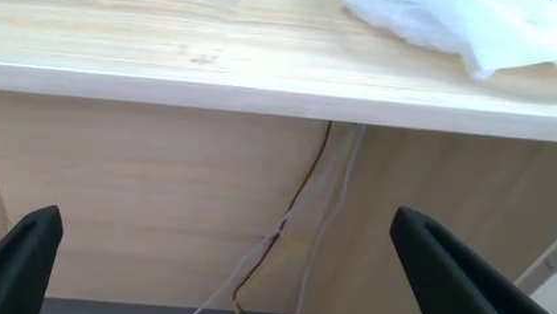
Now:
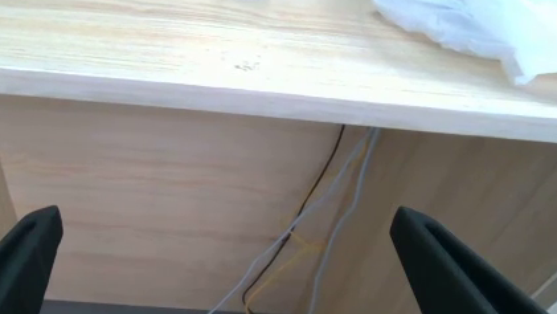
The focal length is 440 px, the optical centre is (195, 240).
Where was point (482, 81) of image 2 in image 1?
[445, 76]
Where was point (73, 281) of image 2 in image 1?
[62, 279]
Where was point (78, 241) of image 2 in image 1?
[68, 240]
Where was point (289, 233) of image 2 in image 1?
[277, 232]
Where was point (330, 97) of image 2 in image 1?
[289, 91]
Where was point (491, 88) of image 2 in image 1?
[453, 82]
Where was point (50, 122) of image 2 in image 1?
[37, 119]
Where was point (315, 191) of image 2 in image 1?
[303, 189]
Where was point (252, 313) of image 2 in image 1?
[242, 311]
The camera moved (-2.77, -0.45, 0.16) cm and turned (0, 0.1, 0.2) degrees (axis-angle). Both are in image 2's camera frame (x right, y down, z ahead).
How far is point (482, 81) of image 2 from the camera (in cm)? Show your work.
Match in image 1: (445, 76)
Lens distortion: small
Corrected for the turn = (445, 76) rotated by (0, -0.1, -0.2) degrees = (443, 75)
Disparity in x = 443 − 482 = -39 px
Pixels from centre = 443 − 195 = 248 px
Depth = (focal length × move right − pixels from centre × move ahead) ÷ disparity = (440 × (-2.77) − 248 × 0.16) ÷ (-39) = (-1218.8 − 39.68) ÷ (-39) = -1258.48 ÷ (-39) = 32.3 cm
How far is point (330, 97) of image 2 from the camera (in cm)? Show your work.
Match in image 1: (289, 91)
Lens distortion: small
Corrected for the turn = (289, 91) rotated by (0, -0.1, -0.2) degrees = (288, 91)
Disparity in x = 288 − 330 = -42 px
Pixels from centre = 288 − 195 = 93 px
Depth = (focal length × move right − pixels from centre × move ahead) ÷ disparity = (440 × (-2.77) − 93 × 0.16) ÷ (-42) = (-1218.8 − 14.88) ÷ (-42) = -1233.68 ÷ (-42) = 29.4 cm
